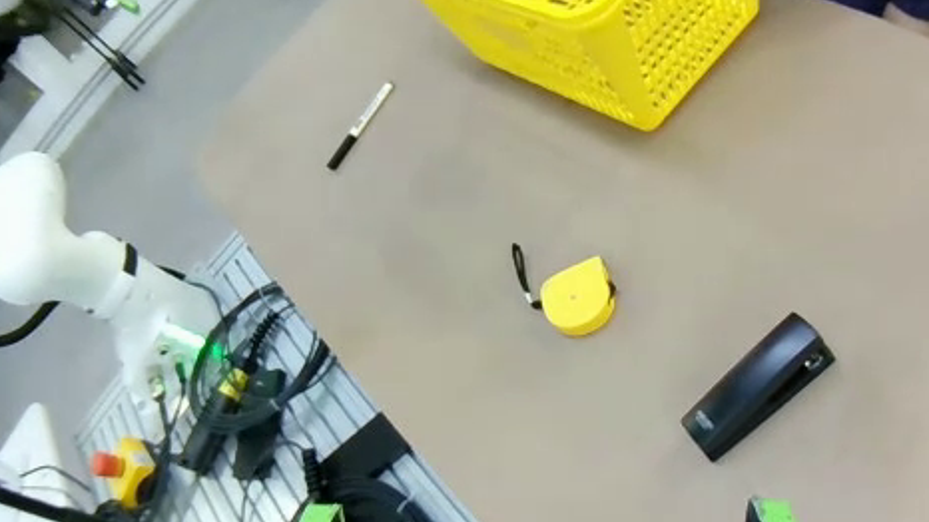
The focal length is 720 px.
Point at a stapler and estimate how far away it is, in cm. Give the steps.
Pixel: (790, 355)
Edge pixels: (694, 442), (817, 333)
Size in pixels = √((817 − 694)² + (442 − 333)²) = 164 px
Actual size ≈ 11.2 cm
Distance from the camera = focal length × actual size ÷ size in pixels = 720 × 11.2 ÷ 164 = 49.2 cm
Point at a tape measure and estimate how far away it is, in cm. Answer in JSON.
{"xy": [579, 295], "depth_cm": 59.3}
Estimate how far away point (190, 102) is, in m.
3.07
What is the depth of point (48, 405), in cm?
255.9
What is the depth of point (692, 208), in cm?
61.5
